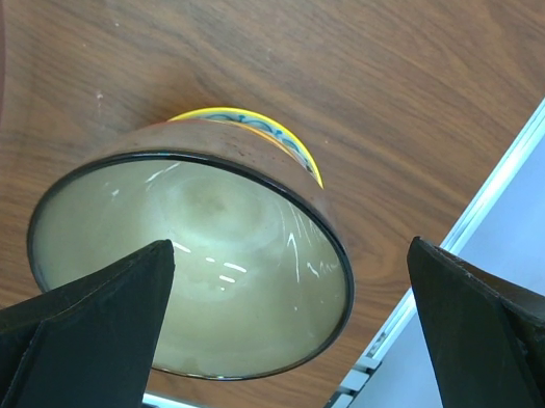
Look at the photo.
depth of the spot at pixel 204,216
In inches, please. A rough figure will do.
~8 inches
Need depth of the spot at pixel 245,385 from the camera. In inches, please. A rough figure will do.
~14 inches
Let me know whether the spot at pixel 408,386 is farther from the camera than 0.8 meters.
no
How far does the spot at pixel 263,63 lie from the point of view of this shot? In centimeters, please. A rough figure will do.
~26 centimeters
